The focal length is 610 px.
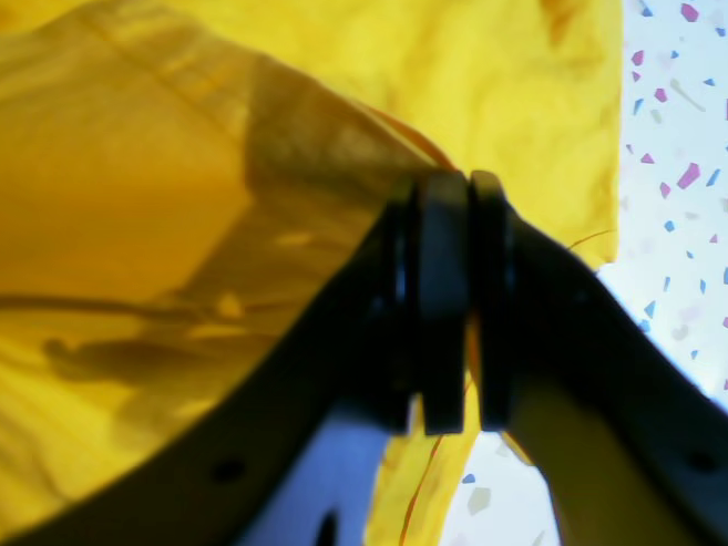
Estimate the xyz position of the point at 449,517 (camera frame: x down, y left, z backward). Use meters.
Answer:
(0.105, -0.038, -0.266)

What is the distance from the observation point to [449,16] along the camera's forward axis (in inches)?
10.89

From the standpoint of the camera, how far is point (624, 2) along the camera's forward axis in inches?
12.27

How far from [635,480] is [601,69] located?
0.291 metres

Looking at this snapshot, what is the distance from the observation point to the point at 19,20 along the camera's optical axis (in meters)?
0.235

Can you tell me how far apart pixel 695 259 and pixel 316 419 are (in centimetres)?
31.6

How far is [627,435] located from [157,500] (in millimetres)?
44

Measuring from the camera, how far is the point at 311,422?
0.215ft

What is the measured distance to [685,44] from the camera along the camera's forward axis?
32.2cm

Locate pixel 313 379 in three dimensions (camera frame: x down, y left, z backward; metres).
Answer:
(0.012, 0.005, -0.072)

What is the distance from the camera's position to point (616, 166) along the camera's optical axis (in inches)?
11.80

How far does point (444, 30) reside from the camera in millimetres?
276

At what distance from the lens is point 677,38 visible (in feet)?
1.052

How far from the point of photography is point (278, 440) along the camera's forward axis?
6.4cm

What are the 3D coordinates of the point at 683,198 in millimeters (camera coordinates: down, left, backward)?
(-41, -180, -317)
